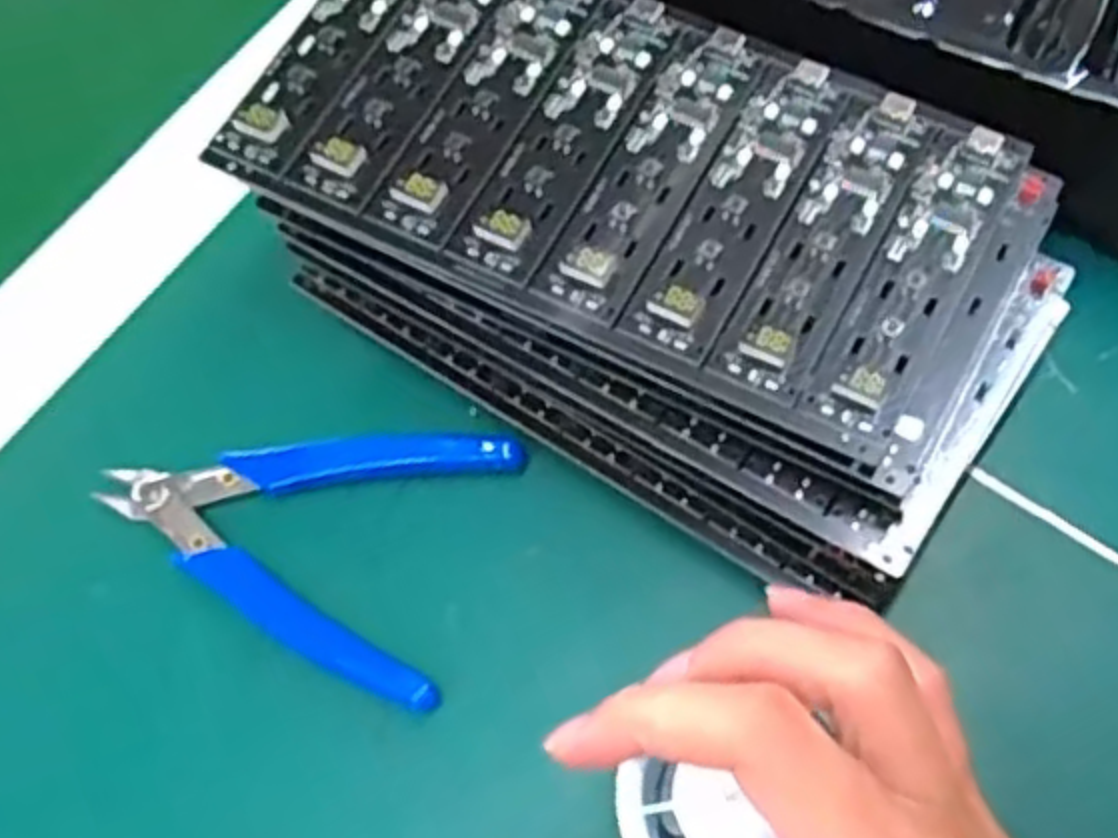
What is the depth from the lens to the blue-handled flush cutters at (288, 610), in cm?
33.3
